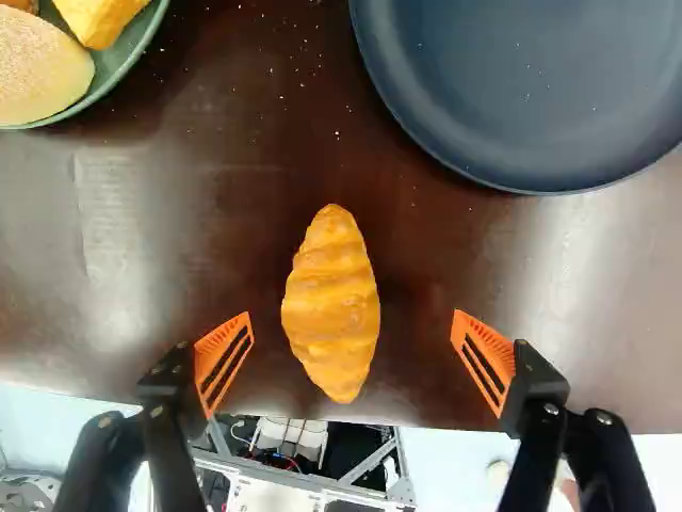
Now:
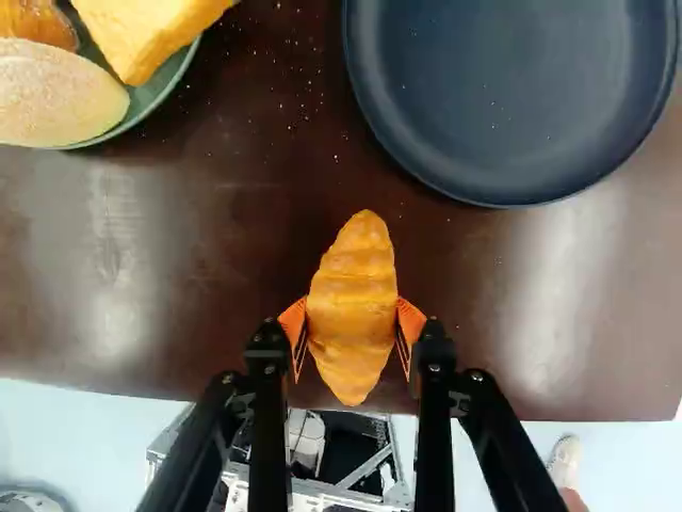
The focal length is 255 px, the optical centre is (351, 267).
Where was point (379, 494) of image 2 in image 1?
[383, 489]
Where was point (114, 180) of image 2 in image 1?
[83, 164]
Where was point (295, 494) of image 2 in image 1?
[298, 489]
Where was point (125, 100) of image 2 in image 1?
[88, 68]
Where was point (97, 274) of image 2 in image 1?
[71, 270]
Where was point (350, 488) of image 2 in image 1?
[353, 483]
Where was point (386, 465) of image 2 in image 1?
[390, 459]
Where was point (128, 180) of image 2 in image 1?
[98, 163]
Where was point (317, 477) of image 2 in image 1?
[320, 470]
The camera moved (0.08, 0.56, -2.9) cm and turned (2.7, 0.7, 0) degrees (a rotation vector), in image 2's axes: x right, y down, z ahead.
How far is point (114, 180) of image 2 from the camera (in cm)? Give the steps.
In image 1: (83, 164)
Lens distortion: too large to triangulate
Depth ~ 21.3 cm
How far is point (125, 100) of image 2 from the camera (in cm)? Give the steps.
In image 1: (88, 68)
Lens distortion: too large to triangulate
Depth ~ 18.6 cm
